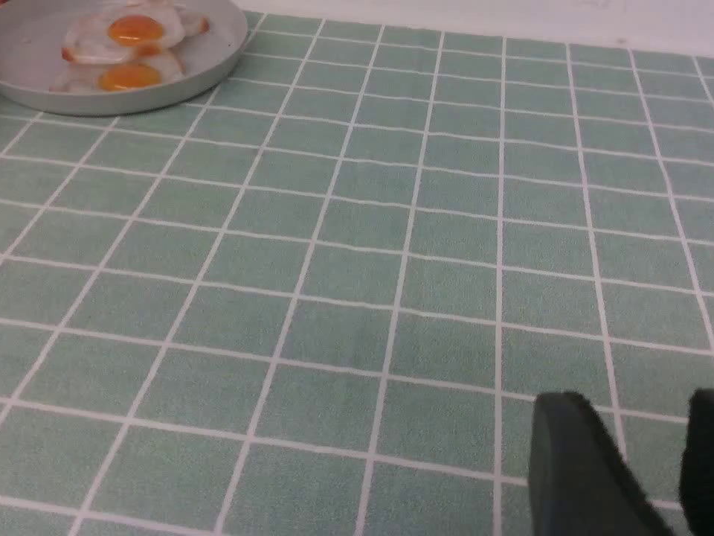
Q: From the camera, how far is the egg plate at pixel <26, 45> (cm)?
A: 49.0
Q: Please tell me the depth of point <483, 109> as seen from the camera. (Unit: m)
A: 0.459
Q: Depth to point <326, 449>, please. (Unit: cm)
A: 26.1
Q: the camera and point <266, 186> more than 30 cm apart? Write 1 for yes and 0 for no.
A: 1
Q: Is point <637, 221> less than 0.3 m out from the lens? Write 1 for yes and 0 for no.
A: 0
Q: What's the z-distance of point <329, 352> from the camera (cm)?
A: 29.7
